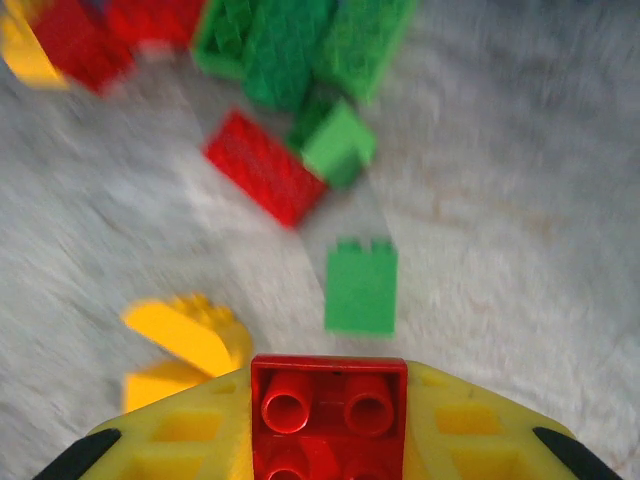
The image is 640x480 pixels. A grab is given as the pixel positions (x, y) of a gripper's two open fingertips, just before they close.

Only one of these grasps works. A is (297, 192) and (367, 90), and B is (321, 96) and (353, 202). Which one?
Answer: A

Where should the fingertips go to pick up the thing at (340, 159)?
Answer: [[292, 198], [378, 90]]

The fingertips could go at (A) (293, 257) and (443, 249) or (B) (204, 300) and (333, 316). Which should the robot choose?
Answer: A

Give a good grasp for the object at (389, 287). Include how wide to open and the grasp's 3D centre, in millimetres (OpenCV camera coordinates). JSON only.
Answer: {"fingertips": [[314, 281], [420, 291]], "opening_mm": 54, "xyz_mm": [22, 23, 197]}

